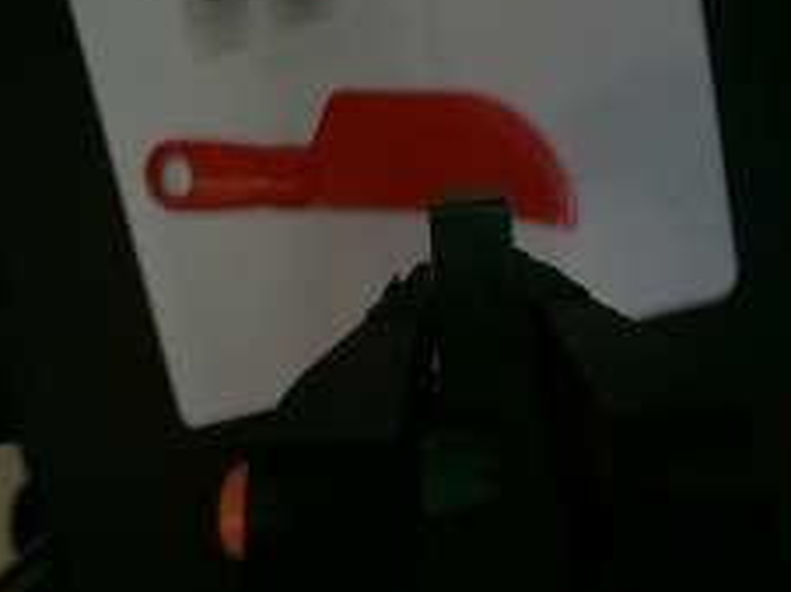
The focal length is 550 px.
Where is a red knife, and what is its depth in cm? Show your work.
Pixel: (348, 155)
Edge pixels: (159, 144), (558, 160)
Span in pixels = sqrt((558 - 159)^2 + (160 - 144)^2) = 399 px
True span ≈ 18.2 cm
Distance = focal length * true span / span in pixels = 550 * 18.2 / 399 = 25.1 cm
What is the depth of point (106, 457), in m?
0.288
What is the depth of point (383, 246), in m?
0.246
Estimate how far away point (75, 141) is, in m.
0.262
